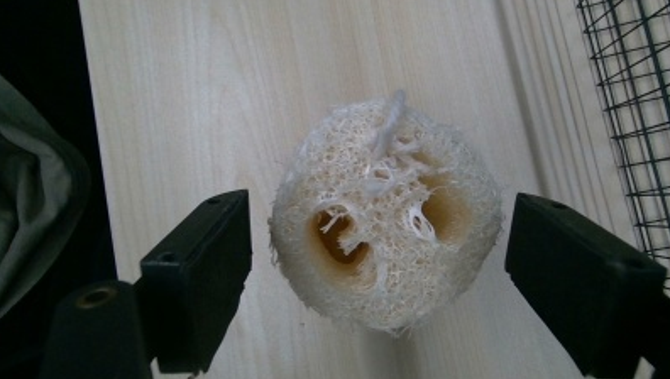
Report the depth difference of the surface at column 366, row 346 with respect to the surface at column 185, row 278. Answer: 10.8 cm
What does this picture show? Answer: A pale loofah sponge sits on a light wood-grain surface between two black gripper jaws, with black wire mesh to the right and dark greenish-grey fabric to the left.
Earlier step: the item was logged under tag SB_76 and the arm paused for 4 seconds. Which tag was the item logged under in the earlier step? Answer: SB_76
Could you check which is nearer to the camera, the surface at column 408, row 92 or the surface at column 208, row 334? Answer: the surface at column 208, row 334
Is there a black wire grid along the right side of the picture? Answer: Yes, there is.
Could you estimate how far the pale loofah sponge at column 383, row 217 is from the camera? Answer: 9.8 cm
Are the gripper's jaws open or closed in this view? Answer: The jaws are open, with a wide gap between them.
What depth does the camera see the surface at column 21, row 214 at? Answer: 26.7 cm
